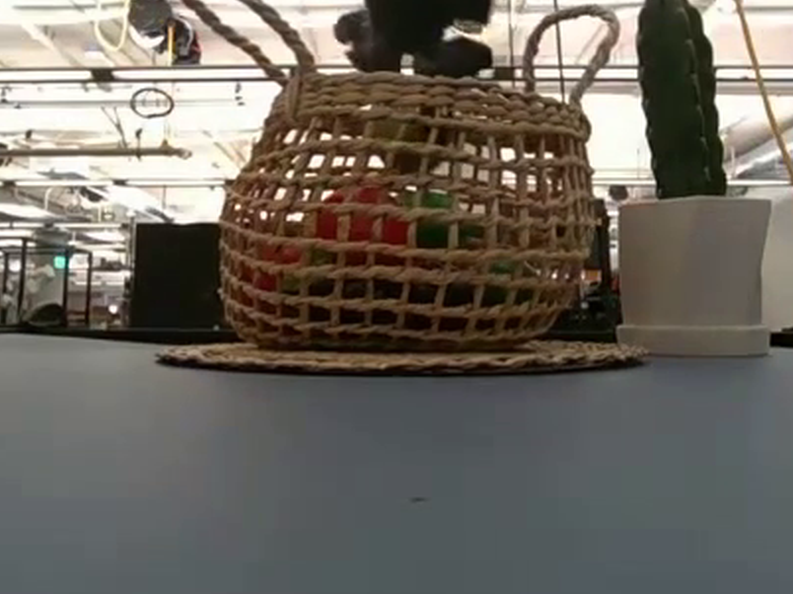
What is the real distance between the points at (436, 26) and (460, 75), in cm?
7.5
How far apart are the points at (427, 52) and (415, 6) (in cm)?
5.1
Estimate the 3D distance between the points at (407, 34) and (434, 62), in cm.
6.3
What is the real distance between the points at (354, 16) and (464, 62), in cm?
15.8
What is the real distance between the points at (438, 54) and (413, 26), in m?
0.06
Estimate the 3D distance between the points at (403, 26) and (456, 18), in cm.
5.1
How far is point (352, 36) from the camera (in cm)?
57.5
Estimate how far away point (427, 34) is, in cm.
51.7
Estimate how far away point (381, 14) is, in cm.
50.6
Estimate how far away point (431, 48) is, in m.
0.48
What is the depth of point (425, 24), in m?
0.51
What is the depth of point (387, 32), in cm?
51.2
